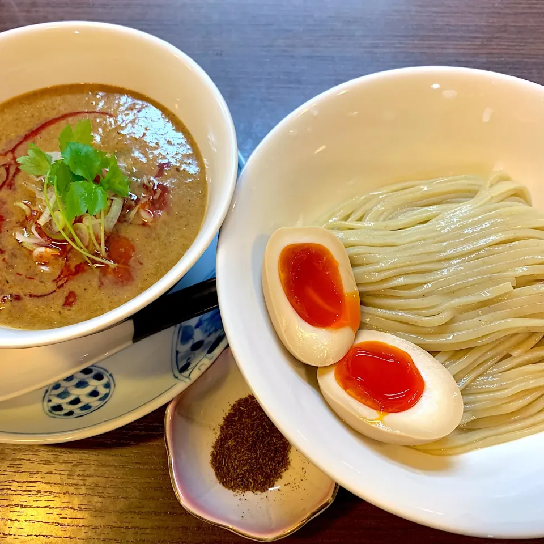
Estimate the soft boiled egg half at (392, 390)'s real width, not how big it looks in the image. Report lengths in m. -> Approx. 0.038 m
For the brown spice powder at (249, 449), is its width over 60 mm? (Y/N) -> N
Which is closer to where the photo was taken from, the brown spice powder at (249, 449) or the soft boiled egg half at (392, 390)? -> The soft boiled egg half
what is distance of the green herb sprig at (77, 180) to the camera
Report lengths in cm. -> Approx. 24.7 cm
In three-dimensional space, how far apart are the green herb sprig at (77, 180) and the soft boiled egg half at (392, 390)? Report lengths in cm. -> Approx. 14.3 cm
